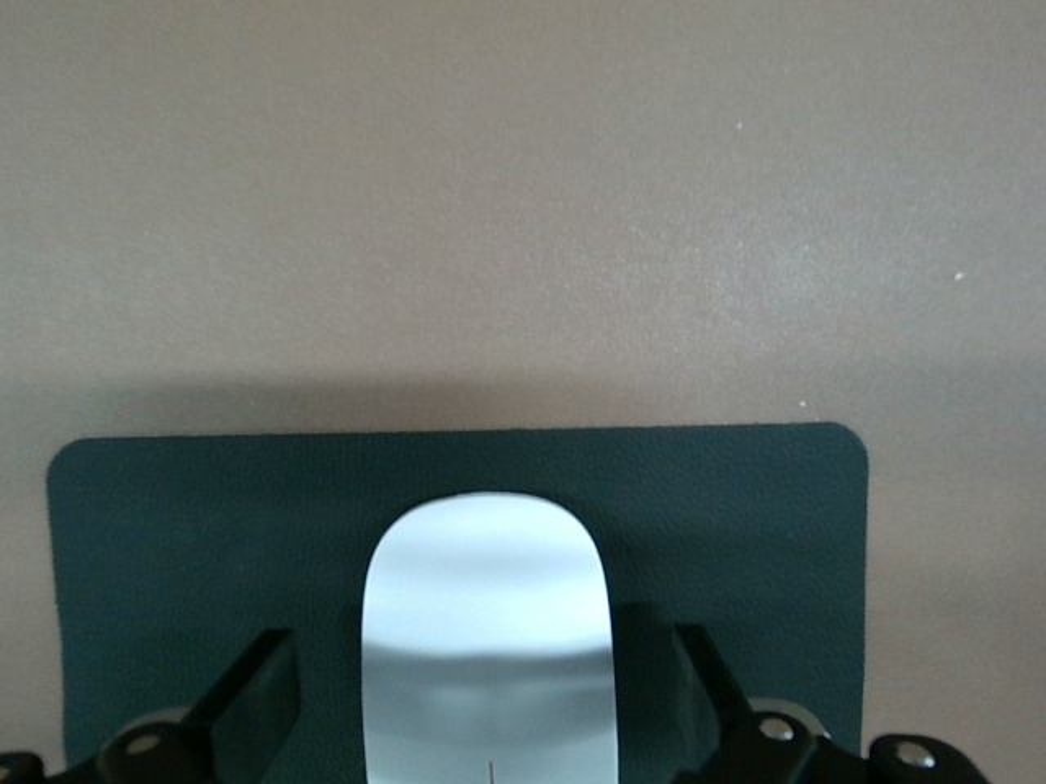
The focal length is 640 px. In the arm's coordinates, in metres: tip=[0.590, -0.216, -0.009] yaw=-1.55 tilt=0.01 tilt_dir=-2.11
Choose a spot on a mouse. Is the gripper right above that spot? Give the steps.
Mouse: at (491, 637)
Spot straight below the gripper: (488, 638)
Error right in the picture ≈ 0.001 m
Error up in the picture ≈ 0.008 m
Picture right, in the arm's axes = (cos(yaw), sin(yaw)) = (cos(-1.55), sin(-1.55)) = (0.021, -1.000)
Picture up, in the arm's axes = (-sin(yaw), cos(yaw)) = (1.000, 0.021)
Move = error right · picture right + error up · picture up = 0.001 · (0.021, -1.000) + 0.008 · (1.000, 0.021) = (0.008, -0.001) m
Goal = tip + move = (0.590, -0.216) + (0.008, -0.001) = (0.598, -0.217) m
Distance to move = √(0.008² + (-0.001)²) = 0.008 m
Lined up (within 0.02 m)? 0.008 < 0.02, so yes
